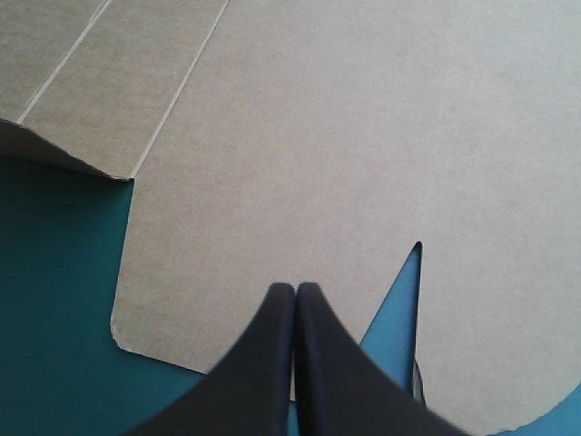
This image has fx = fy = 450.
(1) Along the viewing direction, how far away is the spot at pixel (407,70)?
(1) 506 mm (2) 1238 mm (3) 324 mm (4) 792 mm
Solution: (3)
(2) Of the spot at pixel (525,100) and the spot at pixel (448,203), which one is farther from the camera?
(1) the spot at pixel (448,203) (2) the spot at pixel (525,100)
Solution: (2)
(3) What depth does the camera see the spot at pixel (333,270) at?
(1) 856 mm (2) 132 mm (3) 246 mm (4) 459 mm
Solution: (3)
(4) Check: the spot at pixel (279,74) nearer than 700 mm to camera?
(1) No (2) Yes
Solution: (2)
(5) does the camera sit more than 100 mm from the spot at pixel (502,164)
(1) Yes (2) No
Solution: (1)
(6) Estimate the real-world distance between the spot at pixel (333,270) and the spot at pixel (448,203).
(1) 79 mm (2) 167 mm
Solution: (1)
